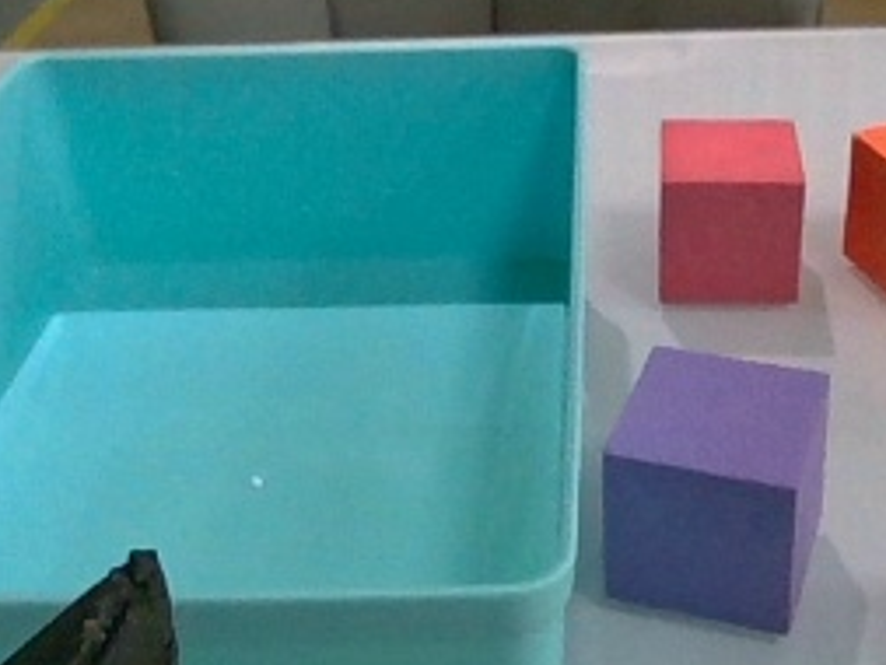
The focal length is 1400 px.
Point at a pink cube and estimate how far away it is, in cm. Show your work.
Position in the image: (730, 225)
Endpoints: (731, 120), (731, 302)
Size in the image = 302 - 120 = 182 px
Real size ≈ 7.8 cm
Depth = focal length * real size / size in the image = 1400 * 7.8 / 182 = 60.0 cm
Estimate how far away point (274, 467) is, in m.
0.510
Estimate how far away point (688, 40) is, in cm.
87.3
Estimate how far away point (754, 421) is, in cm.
42.3
